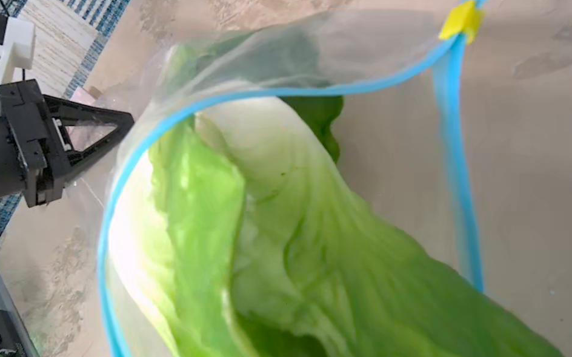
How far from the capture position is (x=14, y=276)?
50.4 cm

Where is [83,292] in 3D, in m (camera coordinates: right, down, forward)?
(-0.212, 0.111, 0.408)

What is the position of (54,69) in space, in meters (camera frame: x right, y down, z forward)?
(-0.384, -0.169, 0.648)

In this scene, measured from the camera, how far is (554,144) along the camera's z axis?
0.753 ft

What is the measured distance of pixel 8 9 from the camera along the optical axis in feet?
1.91

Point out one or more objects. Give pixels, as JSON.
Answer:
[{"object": "yellow slider", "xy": [461, 20]}]

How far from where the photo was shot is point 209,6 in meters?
0.48

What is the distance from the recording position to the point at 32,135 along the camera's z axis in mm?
280

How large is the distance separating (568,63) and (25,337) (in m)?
0.54

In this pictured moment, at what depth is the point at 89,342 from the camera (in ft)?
1.23

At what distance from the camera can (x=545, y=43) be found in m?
0.25

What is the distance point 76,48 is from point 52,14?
0.06m

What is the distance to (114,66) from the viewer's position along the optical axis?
0.57 m

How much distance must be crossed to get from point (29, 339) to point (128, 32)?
400mm
